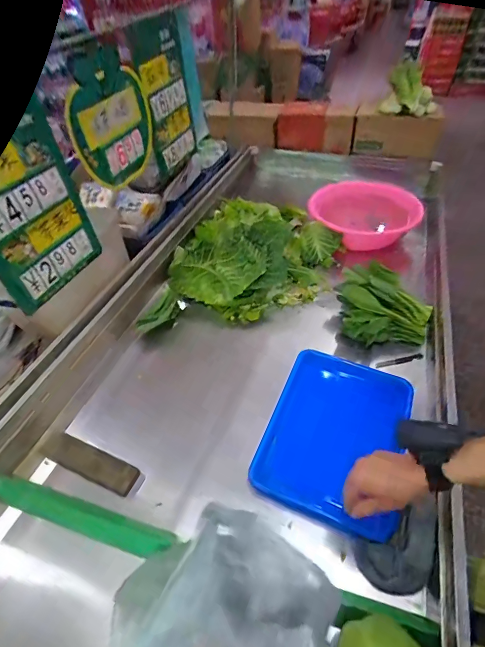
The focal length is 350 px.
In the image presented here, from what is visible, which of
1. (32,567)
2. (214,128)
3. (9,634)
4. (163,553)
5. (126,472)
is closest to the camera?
(163,553)

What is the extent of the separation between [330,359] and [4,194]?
2.238 ft

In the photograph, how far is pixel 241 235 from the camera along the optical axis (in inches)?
37.66

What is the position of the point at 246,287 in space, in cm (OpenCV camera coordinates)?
(0.9, -9.2, 89.7)

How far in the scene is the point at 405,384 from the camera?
2.433 feet

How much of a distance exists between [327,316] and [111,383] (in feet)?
1.889

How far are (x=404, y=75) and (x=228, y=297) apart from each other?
828 millimetres

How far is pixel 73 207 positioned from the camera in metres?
0.716

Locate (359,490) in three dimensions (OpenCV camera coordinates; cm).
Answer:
(15.5, 22.1, 46.4)

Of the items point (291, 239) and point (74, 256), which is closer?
point (74, 256)

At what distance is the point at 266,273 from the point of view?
0.925 m

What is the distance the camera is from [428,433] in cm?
42.5

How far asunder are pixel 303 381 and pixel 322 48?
239.2 cm

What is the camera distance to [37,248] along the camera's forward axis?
657mm

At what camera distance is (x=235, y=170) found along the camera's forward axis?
158.9cm

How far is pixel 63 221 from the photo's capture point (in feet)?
2.285

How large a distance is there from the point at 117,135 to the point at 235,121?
710 mm

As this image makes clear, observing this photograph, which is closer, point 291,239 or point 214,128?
point 291,239

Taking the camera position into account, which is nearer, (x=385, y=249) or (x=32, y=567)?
(x=32, y=567)

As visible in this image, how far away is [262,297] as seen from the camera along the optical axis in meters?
0.955

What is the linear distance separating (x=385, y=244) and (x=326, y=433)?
27.61 inches

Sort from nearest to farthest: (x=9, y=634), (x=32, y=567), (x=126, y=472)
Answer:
(x=126, y=472) < (x=9, y=634) < (x=32, y=567)

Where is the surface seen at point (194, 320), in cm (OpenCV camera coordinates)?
(-12.5, -0.8, 92.0)
